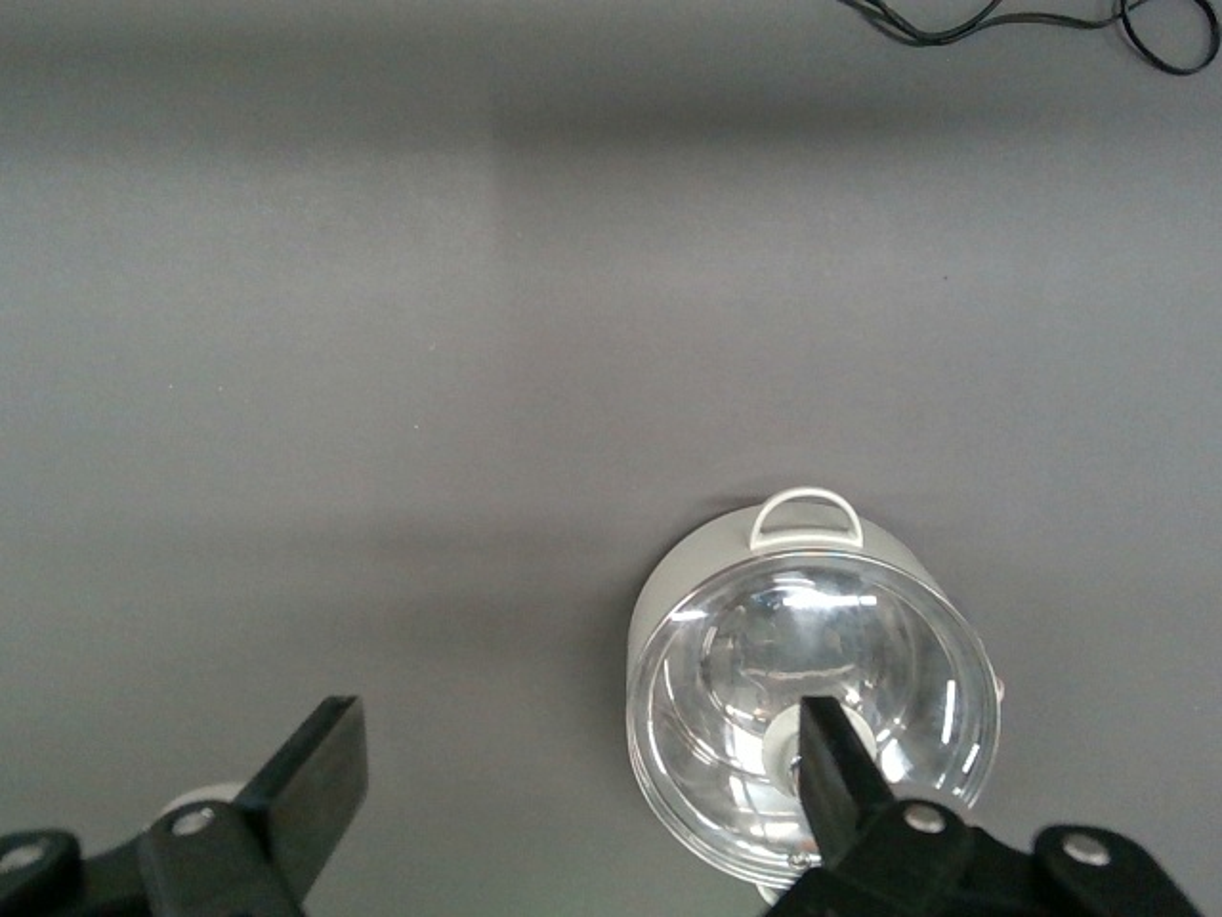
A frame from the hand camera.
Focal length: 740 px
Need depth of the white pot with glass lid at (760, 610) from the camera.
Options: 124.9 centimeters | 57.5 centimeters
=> 57.5 centimeters
